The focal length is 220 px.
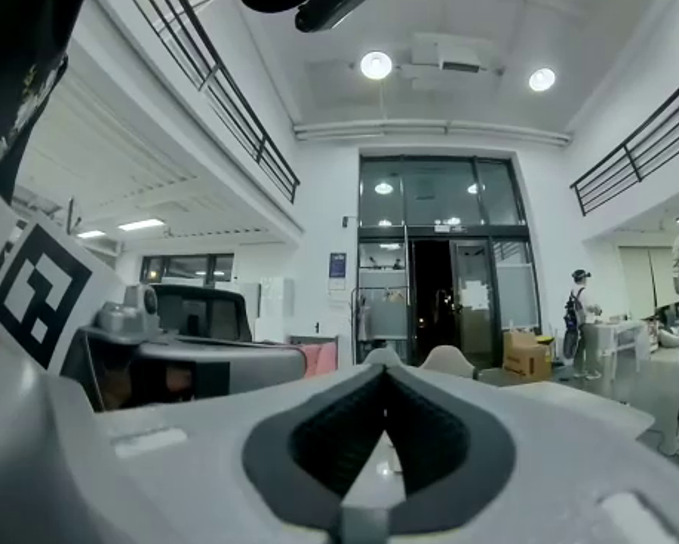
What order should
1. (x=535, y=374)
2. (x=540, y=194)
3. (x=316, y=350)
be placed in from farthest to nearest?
1. (x=540, y=194)
2. (x=535, y=374)
3. (x=316, y=350)

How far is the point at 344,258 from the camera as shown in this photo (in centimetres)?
395.0

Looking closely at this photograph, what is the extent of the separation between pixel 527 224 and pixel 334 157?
13.820 ft

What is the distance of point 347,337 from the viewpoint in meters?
3.722

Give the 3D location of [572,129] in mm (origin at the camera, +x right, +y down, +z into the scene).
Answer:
(4762, -2965, 2500)

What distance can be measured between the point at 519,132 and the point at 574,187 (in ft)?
5.544

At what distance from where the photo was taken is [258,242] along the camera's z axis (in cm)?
438.9

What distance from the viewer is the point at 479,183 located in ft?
12.426

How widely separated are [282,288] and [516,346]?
13.002 feet

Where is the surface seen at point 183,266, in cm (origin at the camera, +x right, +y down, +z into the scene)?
(-370.5, -8.4, 491.3)

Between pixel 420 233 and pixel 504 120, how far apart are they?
3.230 meters

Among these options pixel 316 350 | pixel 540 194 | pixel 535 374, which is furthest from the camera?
pixel 540 194

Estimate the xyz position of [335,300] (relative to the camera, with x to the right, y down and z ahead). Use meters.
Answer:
(-0.068, 0.487, 3.871)

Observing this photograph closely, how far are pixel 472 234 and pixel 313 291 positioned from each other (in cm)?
313.5

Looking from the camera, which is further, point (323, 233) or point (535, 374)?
point (323, 233)

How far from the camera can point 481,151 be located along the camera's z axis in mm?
3676

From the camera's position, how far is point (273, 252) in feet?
14.055

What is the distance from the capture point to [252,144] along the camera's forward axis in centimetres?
289.2

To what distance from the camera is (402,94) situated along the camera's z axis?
11.639 ft

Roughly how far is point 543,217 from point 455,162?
2.171m

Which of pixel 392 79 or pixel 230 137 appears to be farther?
pixel 392 79

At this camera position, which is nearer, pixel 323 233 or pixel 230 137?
pixel 230 137

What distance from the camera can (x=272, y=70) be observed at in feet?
10.028
